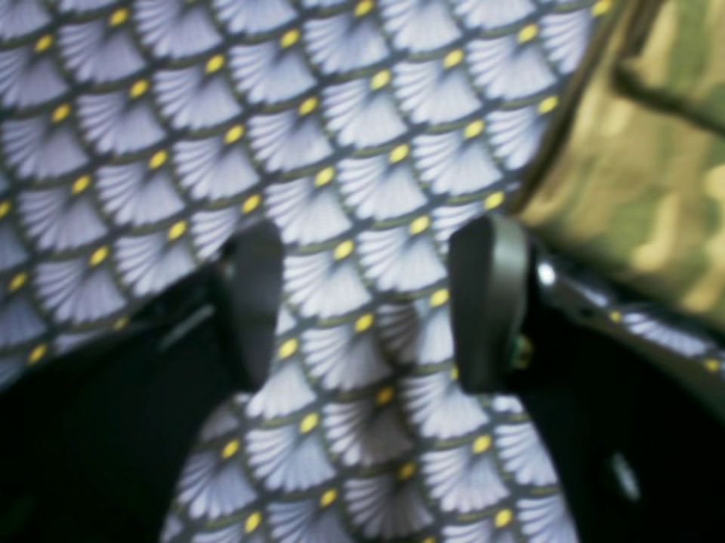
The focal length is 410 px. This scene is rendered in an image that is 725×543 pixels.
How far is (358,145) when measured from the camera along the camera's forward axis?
148 mm

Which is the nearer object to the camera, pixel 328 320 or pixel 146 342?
pixel 146 342

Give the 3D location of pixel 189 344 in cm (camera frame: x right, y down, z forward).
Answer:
(-3.3, 1.4, 7.9)

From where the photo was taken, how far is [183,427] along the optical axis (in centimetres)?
8.0

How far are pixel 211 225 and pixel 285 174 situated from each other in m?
0.032

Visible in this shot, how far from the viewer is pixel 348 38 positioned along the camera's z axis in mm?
149

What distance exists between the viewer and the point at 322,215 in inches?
5.82

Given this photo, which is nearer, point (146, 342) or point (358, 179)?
point (146, 342)

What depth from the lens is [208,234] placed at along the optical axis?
0.148 metres

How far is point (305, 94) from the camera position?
0.149 m

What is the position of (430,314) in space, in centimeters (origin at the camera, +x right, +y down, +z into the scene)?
(2.5, 1.6, 14.7)

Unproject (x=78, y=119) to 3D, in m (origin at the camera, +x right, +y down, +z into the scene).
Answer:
(-0.104, -0.056, 0.152)

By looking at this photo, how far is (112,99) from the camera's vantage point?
0.498 ft

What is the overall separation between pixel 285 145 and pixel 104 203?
0.226 ft

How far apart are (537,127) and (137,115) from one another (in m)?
0.146

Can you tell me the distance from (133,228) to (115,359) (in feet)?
0.332

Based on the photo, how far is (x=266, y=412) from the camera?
0.479 ft

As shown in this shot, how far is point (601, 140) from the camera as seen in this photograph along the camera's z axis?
0.426ft

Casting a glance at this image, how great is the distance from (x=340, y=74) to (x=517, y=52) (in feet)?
0.215

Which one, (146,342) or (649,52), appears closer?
(146,342)

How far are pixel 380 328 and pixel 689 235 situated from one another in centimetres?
10.7
